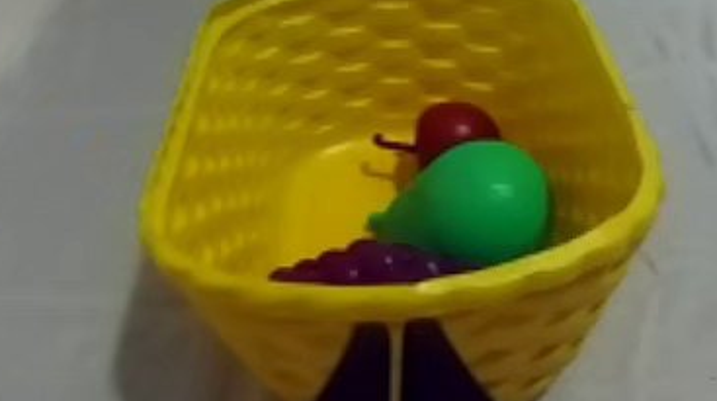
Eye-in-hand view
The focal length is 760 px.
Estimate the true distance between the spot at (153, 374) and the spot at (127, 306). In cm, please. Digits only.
5.1
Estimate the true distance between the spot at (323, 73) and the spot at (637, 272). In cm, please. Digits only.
20.4
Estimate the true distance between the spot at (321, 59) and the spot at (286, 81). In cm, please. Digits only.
2.3
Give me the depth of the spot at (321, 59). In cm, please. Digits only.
42.1
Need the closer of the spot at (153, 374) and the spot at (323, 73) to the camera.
spot at (153, 374)
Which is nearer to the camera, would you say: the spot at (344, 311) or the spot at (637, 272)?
spot at (344, 311)
